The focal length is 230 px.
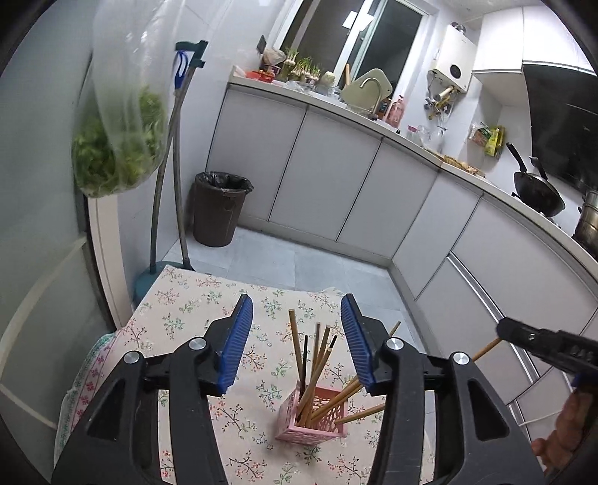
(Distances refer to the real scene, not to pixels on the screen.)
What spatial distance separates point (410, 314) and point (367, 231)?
21.55 inches

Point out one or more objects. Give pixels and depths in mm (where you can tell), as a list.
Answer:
- floral tablecloth (187, 310): 411 mm
- pink latticed holder (312, 416): 260 mm
- brown bin (219, 209): 948 mm
- mop (165, 179)

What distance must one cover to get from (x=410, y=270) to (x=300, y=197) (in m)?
0.744

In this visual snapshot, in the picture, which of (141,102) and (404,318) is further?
(404,318)

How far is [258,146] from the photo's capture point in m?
1.051

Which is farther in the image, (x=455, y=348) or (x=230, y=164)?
(x=230, y=164)

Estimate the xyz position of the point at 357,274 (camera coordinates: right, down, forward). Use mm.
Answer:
(339, 175, 1303)

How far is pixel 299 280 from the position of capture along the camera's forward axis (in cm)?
107.8

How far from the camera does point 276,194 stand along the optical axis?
1.188 metres

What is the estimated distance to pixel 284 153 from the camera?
107.5 cm

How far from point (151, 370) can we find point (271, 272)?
3.283 feet

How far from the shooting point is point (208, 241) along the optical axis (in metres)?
1.037

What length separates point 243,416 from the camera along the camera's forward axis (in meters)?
0.280

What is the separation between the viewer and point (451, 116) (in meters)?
1.352

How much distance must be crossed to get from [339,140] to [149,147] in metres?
1.048

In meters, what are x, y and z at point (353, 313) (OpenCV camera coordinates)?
(0.025, 0.032, 0.102)

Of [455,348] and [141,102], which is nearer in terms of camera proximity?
[141,102]

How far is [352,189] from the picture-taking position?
3.869ft
